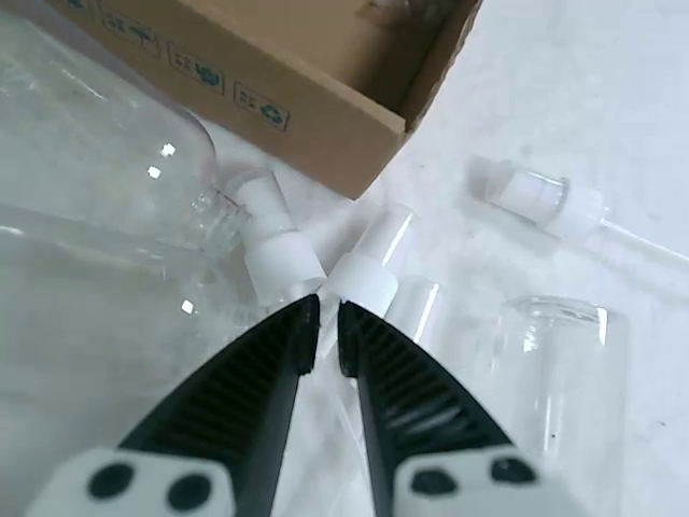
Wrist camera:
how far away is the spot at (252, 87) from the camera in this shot Roughly 5.4 inches
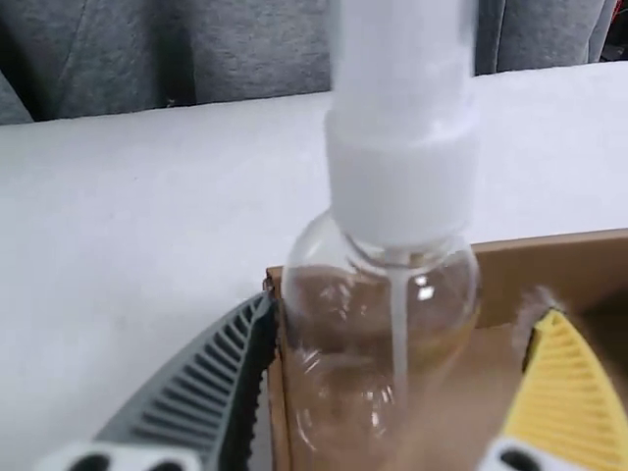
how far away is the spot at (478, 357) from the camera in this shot Roughly 6.9 inches
